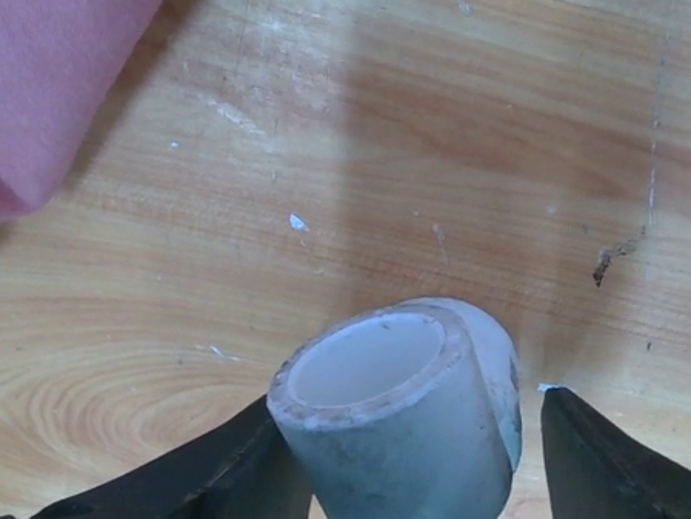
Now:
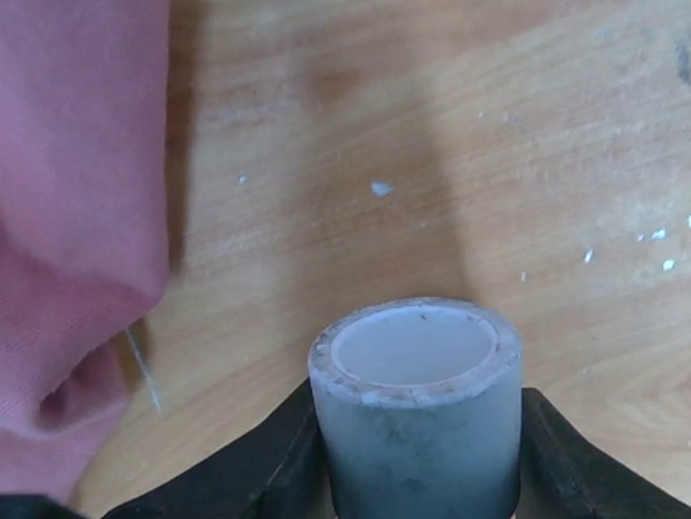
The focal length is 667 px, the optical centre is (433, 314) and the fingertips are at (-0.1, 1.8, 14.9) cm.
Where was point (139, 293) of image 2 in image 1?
[16, 197]
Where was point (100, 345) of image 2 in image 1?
out of view
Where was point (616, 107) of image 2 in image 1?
[531, 271]
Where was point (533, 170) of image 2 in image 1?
[435, 280]
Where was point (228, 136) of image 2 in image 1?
[179, 101]
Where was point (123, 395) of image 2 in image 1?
out of view
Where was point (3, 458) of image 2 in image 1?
out of view
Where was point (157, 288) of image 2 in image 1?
[37, 201]
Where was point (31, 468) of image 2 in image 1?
out of view
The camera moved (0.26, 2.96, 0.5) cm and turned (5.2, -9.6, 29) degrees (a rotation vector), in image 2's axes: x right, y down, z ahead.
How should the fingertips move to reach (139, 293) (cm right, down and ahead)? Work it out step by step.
Same point in image 1: (16, 197)
Lens distortion: small
With the camera's turn undone = (16, 197) rotated by (-5.2, 9.6, -29) degrees = (164, 435)
Disparity in y = 435 - 293 = 142 px
Pixels from centre = 435 - 314 = 121 px
Depth = (focal length × move down - pixels from centre × move ahead) / disparity = (667 × 2.96 - 121 × 0.5) / 142 = (1974.32 - 60.5) / 142 = 1913.82 / 142 = 13.5 cm
Right of the camera = (x - centre x) × depth / focal length = (139 - 433) × 13.5 / 667 = -6.0 cm
Down from the camera = (y - centre y) × depth / focal length = (293 - 314) × 13.5 / 667 = -0.4 cm
From the fingertips = (right, down, depth) - fingertips = (-6.0, -0.4, 13.5) - (-0.1, 1.8, 14.9) = (-5.9, -2.2, -1.4) cm
Between the fingers? no
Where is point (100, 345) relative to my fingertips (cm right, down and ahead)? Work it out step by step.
Same point in image 1: out of view, so can't triangulate
Estimated depth ≈ 13.7 cm
Right of the camera = (x - centre x) × depth / focal length = (100 - 433) × 13.7 / 667 = -6.8 cm
Down from the camera = (y - centre y) × depth / focal length = (345 - 314) × 13.7 / 667 = 0.6 cm
From the fingertips = (right, down, depth) - fingertips = (-6.8, 0.6, 13.7) - (-0.1, 1.8, 14.9) = (-6.7, -1.2, -1.2) cm
Between the fingers? no
